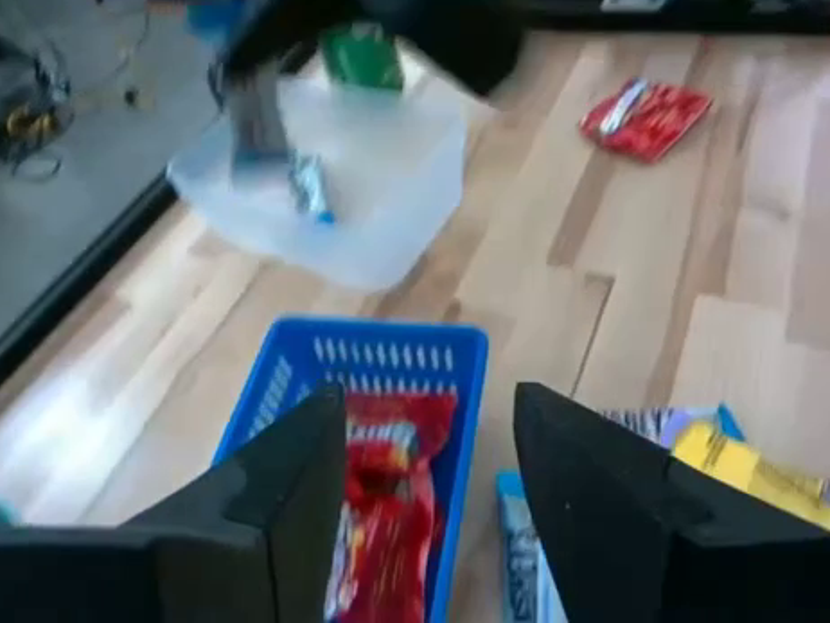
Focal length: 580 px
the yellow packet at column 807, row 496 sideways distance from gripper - right by 0.158 metres
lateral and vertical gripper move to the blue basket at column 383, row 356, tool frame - left by 0.008 metres, down by 0.070 metres
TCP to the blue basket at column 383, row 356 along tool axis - 0.174 metres
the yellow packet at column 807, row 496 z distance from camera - 0.226 metres
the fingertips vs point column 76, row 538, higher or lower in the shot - higher
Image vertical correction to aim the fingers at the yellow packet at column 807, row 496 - down
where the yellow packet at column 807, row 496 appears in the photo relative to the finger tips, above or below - below
